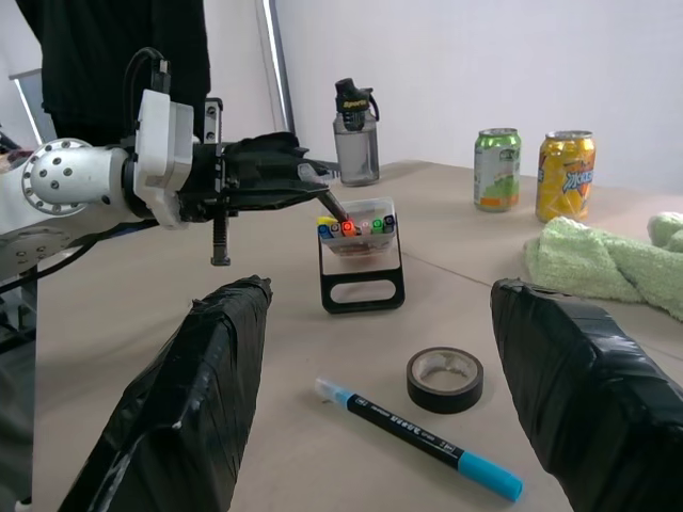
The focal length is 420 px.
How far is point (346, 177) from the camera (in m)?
0.780
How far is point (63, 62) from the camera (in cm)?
88.4
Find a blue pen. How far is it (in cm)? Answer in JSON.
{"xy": [471, 464], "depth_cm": 22.4}
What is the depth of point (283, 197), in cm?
30.7
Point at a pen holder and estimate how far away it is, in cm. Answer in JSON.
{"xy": [364, 256], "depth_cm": 40.4}
